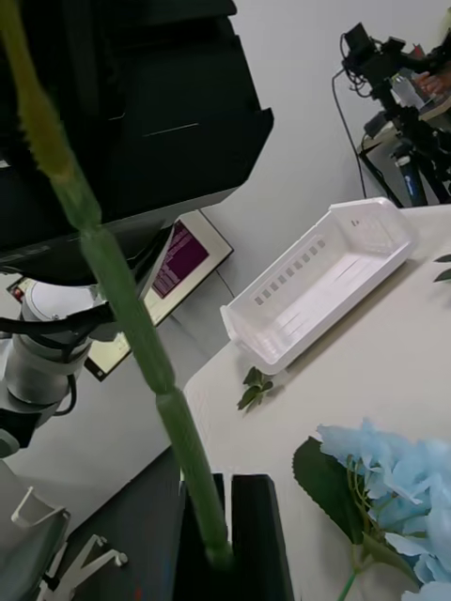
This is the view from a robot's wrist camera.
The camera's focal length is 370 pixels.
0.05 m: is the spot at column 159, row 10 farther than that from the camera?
Yes.
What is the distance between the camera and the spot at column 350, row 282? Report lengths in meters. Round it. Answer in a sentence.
The distance between the lens and the spot at column 350, row 282 is 0.75 m.
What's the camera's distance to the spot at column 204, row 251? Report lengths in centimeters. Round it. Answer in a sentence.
The distance between the lens and the spot at column 204, row 251 is 229 cm.
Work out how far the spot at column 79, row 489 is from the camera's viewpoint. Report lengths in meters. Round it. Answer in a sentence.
Relative to the camera, the spot at column 79, row 489 sits at a depth of 2.70 m.
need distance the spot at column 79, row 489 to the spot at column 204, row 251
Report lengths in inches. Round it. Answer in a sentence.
The actual distance between the spot at column 79, row 489 and the spot at column 204, row 251 is close to 78 in.
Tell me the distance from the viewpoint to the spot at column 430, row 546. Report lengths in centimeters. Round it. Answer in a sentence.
In camera coordinates, the spot at column 430, row 546 has a depth of 23 cm.
